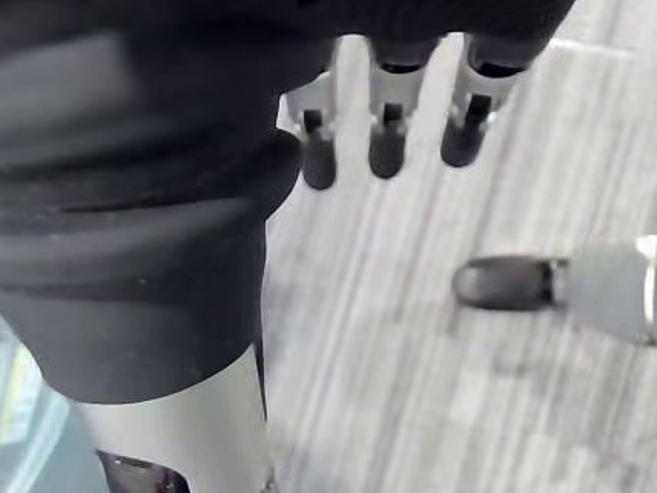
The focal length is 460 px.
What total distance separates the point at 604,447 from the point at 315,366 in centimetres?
37.5

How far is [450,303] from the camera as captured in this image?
593 mm

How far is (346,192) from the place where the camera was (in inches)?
25.69

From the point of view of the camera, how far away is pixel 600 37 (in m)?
0.539

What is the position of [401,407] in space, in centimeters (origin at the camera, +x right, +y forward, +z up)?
(9.7, 61.1, -21.2)

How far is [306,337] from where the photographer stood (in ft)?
2.183

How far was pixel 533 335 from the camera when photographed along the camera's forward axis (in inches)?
21.88

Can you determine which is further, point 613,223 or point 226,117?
point 613,223

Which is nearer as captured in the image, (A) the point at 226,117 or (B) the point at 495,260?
(A) the point at 226,117

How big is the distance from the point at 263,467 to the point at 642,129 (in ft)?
2.003

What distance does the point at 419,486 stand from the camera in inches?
23.53

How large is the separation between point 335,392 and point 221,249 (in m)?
0.622

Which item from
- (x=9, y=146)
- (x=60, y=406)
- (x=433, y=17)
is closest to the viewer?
(x=9, y=146)

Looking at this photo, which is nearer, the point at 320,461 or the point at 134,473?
the point at 134,473

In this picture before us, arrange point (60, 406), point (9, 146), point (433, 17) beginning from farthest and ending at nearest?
point (60, 406) → point (433, 17) → point (9, 146)

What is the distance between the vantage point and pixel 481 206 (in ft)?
1.913

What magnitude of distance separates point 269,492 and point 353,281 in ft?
1.779

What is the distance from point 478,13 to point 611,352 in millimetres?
578

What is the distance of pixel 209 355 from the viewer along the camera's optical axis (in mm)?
64

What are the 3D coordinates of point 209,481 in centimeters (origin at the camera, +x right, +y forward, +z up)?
(-1.9, 8.0, -3.8)

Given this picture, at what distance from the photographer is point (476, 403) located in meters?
0.577

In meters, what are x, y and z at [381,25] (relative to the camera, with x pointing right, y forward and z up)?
(0.008, 0.069, 0.034)
